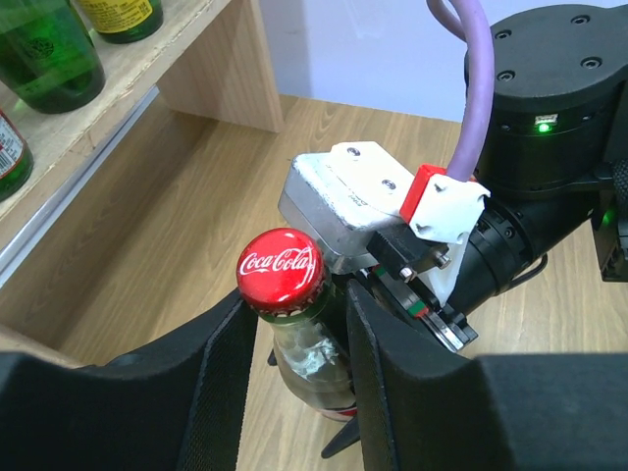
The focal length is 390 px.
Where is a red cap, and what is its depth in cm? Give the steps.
Location: (280, 265)
Opposite edges: (237, 270), (323, 270)
Size in pixels = 323 − 237 = 86 px
Actual size ≈ 2.4 cm
Distance = focal length × actual size ÷ size in pixels = 390 × 2.4 ÷ 86 = 10.9 cm
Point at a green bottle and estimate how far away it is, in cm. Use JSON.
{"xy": [123, 22], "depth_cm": 29.9}
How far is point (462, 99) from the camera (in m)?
0.559
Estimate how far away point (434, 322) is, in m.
0.162
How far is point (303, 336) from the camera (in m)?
0.133
